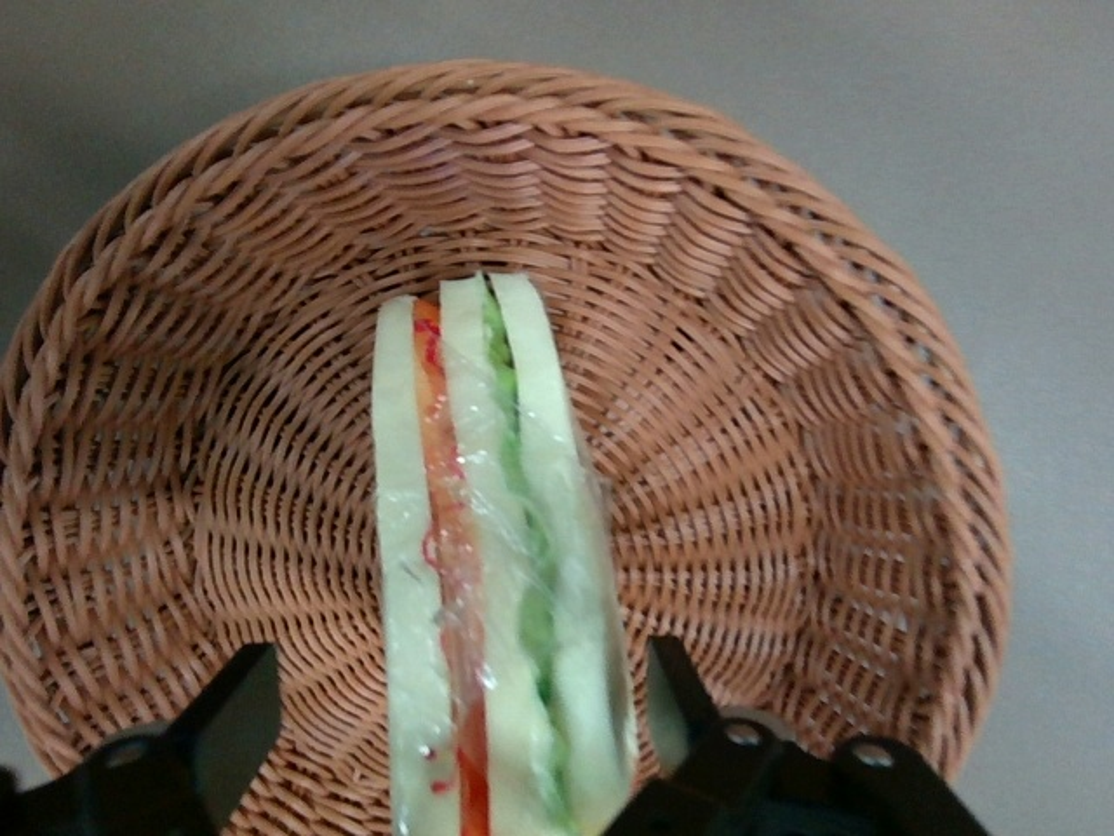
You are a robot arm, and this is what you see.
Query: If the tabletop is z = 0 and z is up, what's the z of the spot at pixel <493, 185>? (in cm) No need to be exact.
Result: 3 centimeters.
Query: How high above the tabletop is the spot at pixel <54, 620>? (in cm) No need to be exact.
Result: 5 centimeters.
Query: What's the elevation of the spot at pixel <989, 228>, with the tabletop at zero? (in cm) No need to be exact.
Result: 0 centimeters.
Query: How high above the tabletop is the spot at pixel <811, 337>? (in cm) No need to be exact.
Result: 4 centimeters.
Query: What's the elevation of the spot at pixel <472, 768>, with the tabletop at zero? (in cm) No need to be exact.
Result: 12 centimeters.
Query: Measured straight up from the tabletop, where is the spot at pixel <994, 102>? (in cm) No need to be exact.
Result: 0 centimeters.
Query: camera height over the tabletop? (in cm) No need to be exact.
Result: 23 centimeters.
